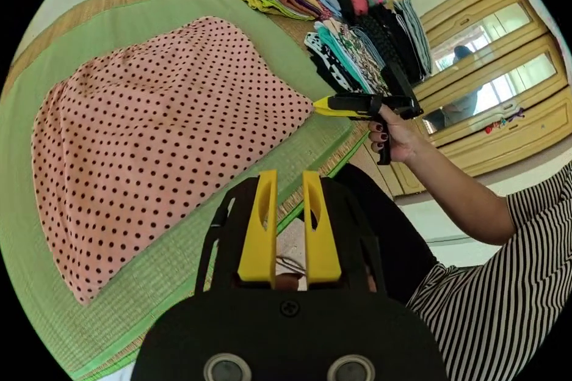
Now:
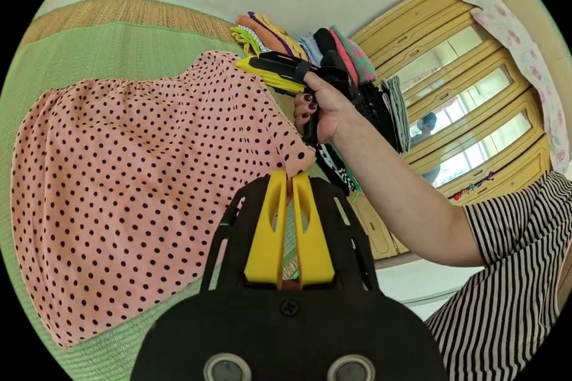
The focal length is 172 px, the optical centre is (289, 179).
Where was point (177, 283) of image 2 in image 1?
[186, 204]
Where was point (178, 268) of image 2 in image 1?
[186, 190]
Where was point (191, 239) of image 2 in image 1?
[198, 160]
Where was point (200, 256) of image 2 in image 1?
[206, 175]
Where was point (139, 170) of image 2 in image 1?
[145, 111]
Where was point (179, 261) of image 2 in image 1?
[187, 182]
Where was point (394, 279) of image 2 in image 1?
[425, 217]
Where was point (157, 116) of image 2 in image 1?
[156, 65]
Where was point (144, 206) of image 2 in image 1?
[152, 138]
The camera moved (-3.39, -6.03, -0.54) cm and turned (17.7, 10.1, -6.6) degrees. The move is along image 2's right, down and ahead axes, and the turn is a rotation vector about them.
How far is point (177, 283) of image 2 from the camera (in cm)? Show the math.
In image 1: (186, 204)
Lens distortion: too large to triangulate
Depth: about 17.0 cm
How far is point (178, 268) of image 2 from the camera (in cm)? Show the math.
In image 1: (186, 190)
Lens distortion: too large to triangulate
Depth: about 17.5 cm
